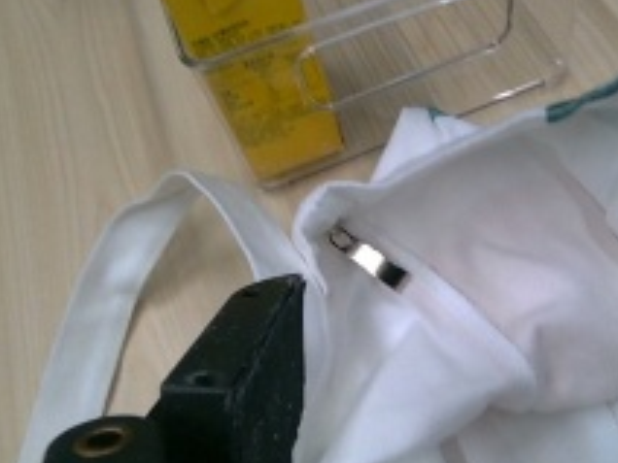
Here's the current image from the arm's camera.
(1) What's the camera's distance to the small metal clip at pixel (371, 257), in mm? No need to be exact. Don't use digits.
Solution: two hundred twenty-five millimetres
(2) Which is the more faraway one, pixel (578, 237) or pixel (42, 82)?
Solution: pixel (42, 82)
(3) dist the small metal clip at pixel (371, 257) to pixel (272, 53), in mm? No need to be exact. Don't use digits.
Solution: seventy-eight millimetres
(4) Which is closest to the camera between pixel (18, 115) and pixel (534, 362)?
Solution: pixel (534, 362)
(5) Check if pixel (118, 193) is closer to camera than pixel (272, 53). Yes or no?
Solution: no
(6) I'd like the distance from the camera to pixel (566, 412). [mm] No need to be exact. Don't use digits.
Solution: two hundred three millimetres
